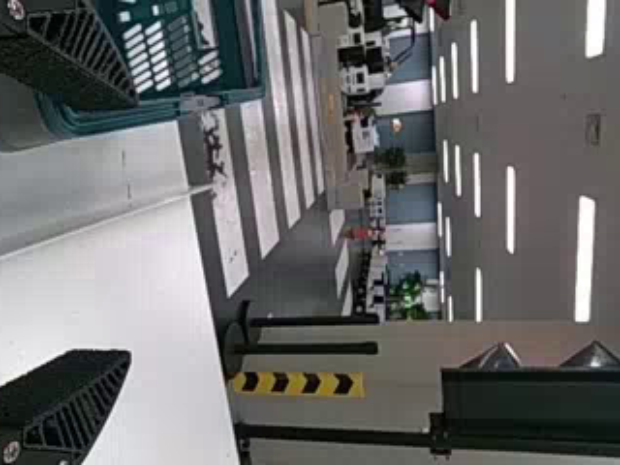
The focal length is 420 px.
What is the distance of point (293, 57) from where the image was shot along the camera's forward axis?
190.24 inches

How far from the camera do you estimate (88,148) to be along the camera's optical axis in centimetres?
39.9

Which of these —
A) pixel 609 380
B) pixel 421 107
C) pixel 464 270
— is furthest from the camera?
pixel 421 107

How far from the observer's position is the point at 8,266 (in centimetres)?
30.0

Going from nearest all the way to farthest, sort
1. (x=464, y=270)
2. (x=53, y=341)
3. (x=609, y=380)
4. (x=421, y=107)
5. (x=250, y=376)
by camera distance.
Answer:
(x=53, y=341) < (x=609, y=380) < (x=250, y=376) < (x=464, y=270) < (x=421, y=107)

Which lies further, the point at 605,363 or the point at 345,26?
the point at 345,26

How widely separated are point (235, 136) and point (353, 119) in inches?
246.74

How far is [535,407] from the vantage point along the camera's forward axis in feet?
5.058

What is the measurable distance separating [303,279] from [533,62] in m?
3.598

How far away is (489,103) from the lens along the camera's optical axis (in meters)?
7.019

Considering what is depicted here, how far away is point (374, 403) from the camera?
240.5 centimetres

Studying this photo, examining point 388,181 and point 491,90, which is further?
point 388,181

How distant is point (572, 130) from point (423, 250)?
8.301m

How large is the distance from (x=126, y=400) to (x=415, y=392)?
7.144 ft

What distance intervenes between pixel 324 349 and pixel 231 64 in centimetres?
213.7

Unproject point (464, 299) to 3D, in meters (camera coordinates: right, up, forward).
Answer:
(3.587, -1.565, 10.005)

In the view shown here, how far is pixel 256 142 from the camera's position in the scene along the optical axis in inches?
130.39

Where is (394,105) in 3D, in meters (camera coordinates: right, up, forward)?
(2.374, 3.606, 12.016)

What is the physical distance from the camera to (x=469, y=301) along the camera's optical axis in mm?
9325

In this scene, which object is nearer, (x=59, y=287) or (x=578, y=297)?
(x=59, y=287)

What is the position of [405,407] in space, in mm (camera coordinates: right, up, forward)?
(532, -980, 2371)

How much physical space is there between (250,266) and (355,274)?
23.982 ft

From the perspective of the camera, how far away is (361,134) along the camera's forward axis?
8.912 m
